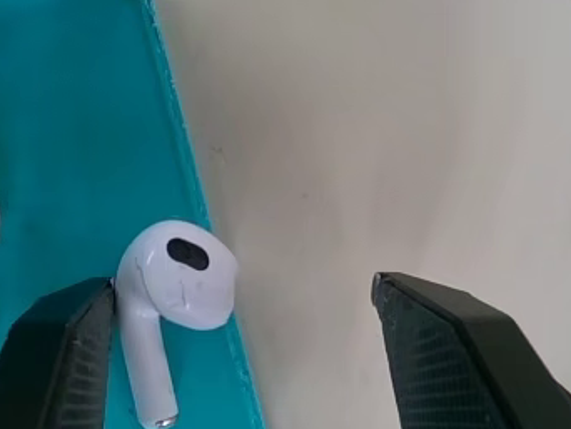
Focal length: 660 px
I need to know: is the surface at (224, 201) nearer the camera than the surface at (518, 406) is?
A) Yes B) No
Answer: B
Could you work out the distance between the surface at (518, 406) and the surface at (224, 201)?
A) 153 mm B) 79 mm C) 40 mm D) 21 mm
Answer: B
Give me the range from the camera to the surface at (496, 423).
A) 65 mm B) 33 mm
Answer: A
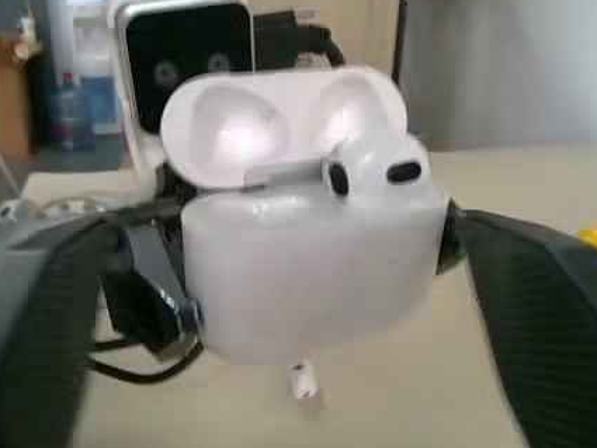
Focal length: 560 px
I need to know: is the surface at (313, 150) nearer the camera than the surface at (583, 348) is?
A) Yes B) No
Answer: B
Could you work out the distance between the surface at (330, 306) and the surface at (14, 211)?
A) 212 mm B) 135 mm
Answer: A
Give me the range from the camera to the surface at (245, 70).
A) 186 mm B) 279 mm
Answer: A
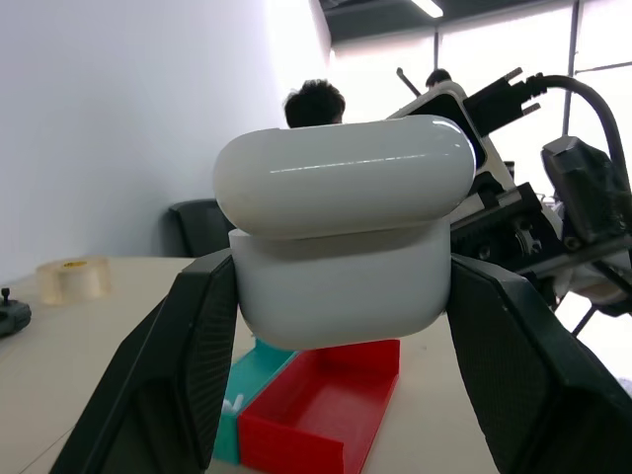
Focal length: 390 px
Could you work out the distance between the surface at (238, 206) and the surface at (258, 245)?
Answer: 14 mm
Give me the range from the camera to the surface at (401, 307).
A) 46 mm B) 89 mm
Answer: B
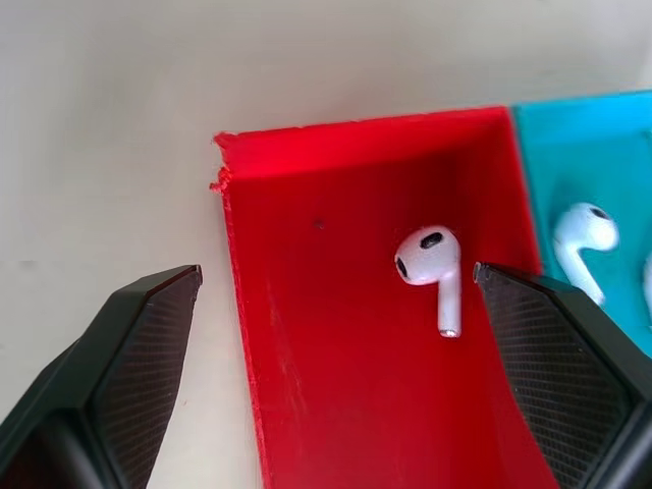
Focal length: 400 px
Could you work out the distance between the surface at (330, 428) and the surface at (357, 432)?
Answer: 9 mm
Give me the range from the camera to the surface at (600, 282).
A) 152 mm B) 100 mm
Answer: A
